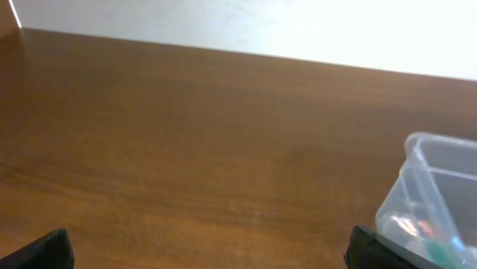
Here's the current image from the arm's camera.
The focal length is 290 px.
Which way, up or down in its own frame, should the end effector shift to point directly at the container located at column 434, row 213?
down
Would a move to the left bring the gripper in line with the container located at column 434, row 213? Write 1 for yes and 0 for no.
0
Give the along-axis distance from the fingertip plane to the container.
81 mm
